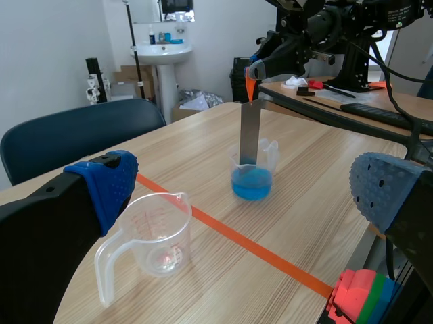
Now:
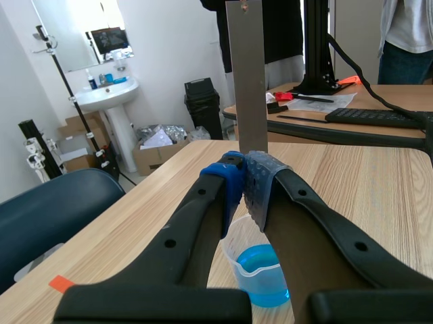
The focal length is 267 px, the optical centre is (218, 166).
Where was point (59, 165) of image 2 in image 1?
[108, 103]
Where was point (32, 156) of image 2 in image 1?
[90, 90]
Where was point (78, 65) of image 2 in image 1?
[143, 19]
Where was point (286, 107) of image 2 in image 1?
[313, 93]
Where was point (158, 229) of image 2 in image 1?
[187, 149]
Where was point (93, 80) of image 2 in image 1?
[153, 36]
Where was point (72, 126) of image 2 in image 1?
[125, 73]
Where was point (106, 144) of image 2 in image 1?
[150, 97]
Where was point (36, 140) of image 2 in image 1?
[96, 76]
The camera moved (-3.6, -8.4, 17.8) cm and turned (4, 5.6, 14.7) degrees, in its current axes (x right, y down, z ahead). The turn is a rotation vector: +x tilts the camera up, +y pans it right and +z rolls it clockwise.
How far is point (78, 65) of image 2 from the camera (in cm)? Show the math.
In image 1: (143, 19)
Lens distortion: small
Corrected for the turn = (143, 19) rotated by (-4, -5.6, -14.7) degrees = (84, 64)
Disparity in x = 84 - 78 = 6 px, too small to triangulate
Depth ~ 240.6 cm
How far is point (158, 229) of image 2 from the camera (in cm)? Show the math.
In image 1: (187, 149)
Lens distortion: small
Corrected for the turn = (187, 149) rotated by (-4, -5.6, -14.7) degrees = (160, 179)
Disparity in y = 179 - 229 = -50 px
Pixels from centre = 179 - 166 = 13 px
Depth = (focal length * move down - pixels from centre * move ahead) / disparity = (267 * (-8.4) - 13 * 17.8) / (-50) = (-2242.8 - 231.4) / (-50) = -2474.2 / (-50) = 49.5 cm
